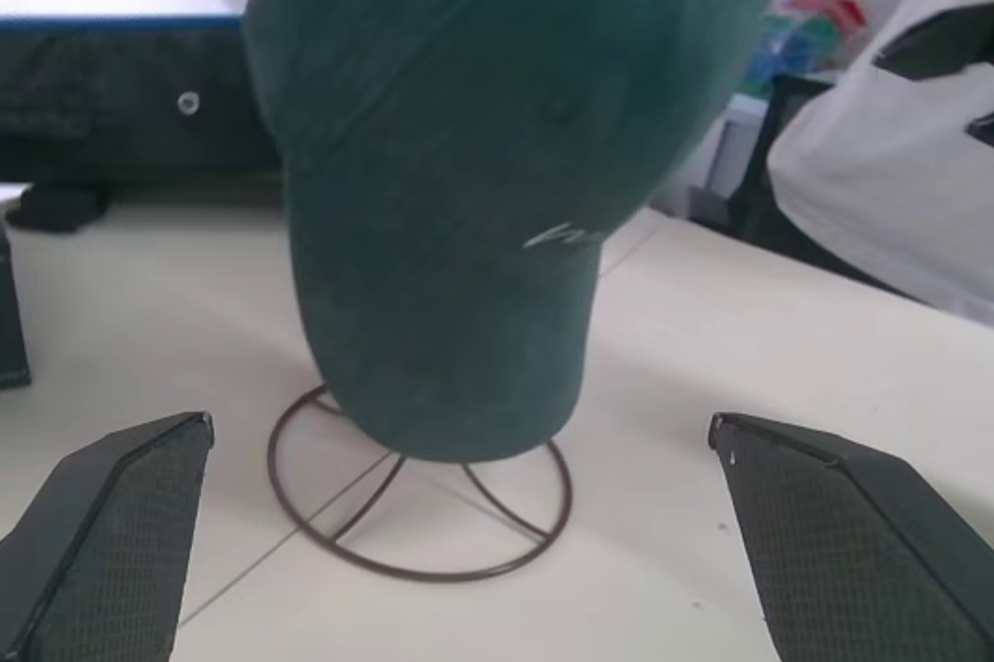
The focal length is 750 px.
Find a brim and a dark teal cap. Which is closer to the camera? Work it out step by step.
Brim: at (444, 328), depth ≈ 25.4 cm
Dark teal cap: at (481, 87), depth ≈ 19.4 cm
Comparison: 19.4 < 25.4
Answer: dark teal cap
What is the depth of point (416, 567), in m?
0.325
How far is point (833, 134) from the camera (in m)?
0.722
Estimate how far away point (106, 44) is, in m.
0.469
